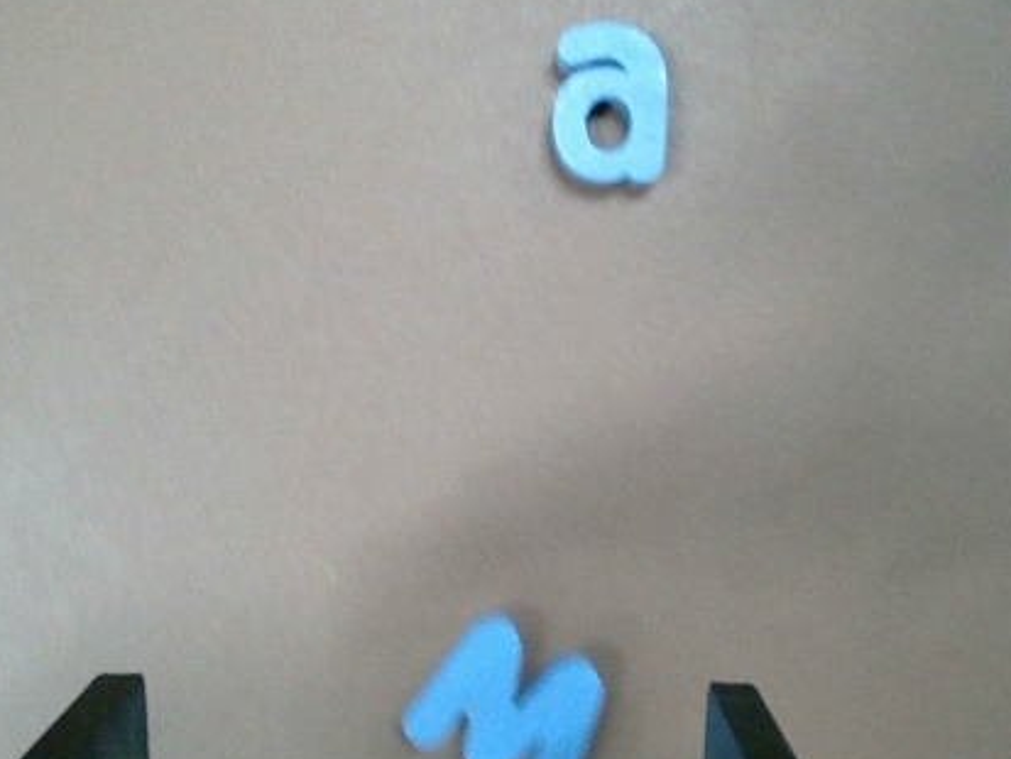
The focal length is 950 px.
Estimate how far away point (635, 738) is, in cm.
20.7
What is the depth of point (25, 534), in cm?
20.7
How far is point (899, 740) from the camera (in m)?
0.207
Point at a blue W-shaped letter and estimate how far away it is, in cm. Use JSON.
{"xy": [542, 728], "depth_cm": 20.0}
